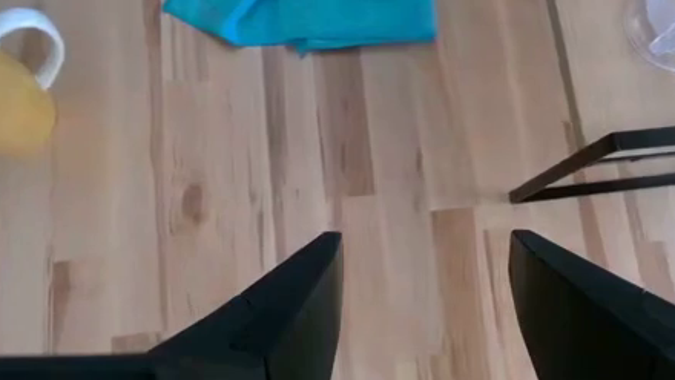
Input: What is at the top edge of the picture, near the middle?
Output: A folded teal cloth
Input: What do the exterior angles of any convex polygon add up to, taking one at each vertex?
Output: They always add up to 360 degrees.
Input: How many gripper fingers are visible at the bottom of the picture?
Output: Two
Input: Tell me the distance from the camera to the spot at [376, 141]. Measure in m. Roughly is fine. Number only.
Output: 0.43
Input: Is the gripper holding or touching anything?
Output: No, the gripper is open with nothing between its fingers.
